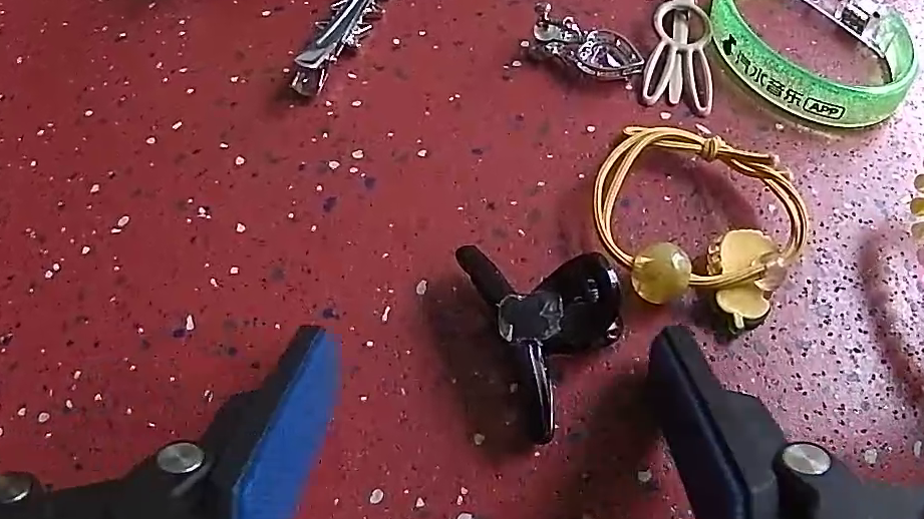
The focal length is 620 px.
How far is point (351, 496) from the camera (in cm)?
10.8
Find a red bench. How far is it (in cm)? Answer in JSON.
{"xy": [85, 213], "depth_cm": 14.9}
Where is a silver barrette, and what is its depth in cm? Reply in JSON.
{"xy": [341, 28], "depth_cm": 17.8}
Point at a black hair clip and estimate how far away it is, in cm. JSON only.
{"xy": [547, 310], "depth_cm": 11.4}
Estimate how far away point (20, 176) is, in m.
0.158
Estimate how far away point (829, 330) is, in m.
0.128
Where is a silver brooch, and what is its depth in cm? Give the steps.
Position in the image: (588, 49)
Edge pixels: (532, 29), (640, 72)
Size in pixels = sqrt((640 - 532)^2 + (72 - 29)^2) = 116 px
Actual size ≈ 3.4 cm
Depth = focal length * actual size / size in pixels = 620 * 3.4 / 116 = 18.2 cm
